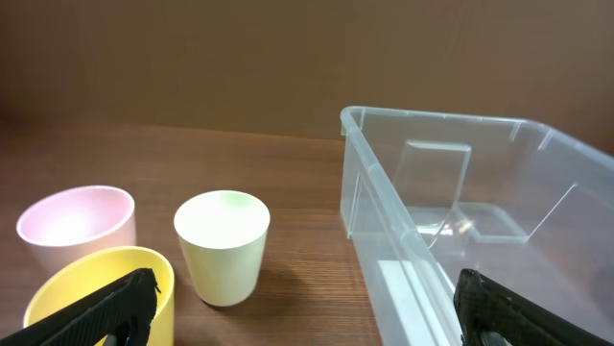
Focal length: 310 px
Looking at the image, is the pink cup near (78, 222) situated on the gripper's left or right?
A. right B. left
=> B
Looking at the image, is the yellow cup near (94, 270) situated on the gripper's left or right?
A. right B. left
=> B
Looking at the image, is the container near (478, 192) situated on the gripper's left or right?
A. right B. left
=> A
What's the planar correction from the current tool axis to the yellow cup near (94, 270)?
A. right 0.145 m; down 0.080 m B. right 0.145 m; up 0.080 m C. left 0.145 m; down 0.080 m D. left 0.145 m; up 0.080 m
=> C
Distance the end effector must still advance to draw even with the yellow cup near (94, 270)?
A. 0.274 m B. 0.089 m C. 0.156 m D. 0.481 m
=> B
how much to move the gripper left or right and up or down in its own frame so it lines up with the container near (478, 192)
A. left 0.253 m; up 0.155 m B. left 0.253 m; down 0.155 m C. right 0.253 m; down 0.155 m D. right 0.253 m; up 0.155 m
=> C
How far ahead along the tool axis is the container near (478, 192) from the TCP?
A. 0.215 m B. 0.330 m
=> B
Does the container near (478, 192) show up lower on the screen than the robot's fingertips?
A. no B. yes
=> A
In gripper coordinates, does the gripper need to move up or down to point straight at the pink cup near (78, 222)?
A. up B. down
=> B
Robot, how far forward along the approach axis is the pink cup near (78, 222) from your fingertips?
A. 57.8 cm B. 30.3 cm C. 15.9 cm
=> C
